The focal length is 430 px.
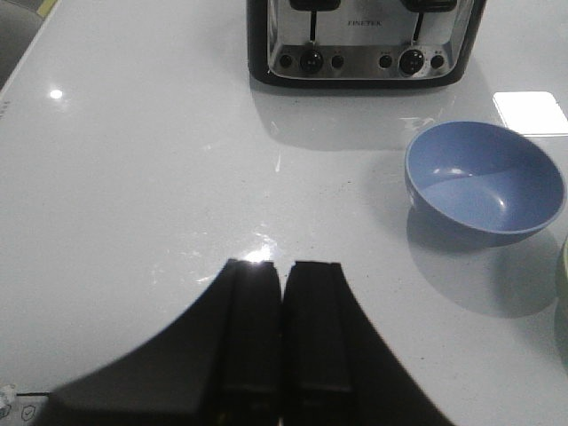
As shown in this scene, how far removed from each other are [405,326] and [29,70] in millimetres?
551

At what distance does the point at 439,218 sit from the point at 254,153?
0.683 feet

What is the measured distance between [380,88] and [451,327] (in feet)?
0.97

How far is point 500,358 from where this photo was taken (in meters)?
0.34

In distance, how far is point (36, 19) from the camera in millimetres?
653

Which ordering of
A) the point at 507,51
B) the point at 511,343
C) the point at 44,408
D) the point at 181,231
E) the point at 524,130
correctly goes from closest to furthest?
the point at 44,408, the point at 511,343, the point at 181,231, the point at 524,130, the point at 507,51

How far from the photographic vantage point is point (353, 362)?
0.251 feet

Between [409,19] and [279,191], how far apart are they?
23.3cm

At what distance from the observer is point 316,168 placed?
0.46 meters

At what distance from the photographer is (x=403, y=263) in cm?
39.0

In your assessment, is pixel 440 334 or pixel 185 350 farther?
pixel 440 334

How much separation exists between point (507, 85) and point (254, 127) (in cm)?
32.5

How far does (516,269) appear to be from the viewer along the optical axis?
1.269 feet

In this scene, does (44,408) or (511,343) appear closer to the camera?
(44,408)

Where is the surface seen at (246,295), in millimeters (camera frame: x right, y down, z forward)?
(-9, 23, 97)

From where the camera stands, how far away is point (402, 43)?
1.614 feet

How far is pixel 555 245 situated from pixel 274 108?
0.32 m

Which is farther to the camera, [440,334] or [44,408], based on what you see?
[440,334]

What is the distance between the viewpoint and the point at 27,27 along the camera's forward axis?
64.3 cm

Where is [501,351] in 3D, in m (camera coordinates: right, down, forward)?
(0.168, 0.123, 0.340)

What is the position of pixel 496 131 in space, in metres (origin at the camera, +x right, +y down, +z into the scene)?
(0.205, -0.059, 0.424)

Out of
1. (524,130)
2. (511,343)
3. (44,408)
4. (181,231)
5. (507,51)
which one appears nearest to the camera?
(44,408)

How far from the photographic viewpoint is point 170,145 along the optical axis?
1.590 ft
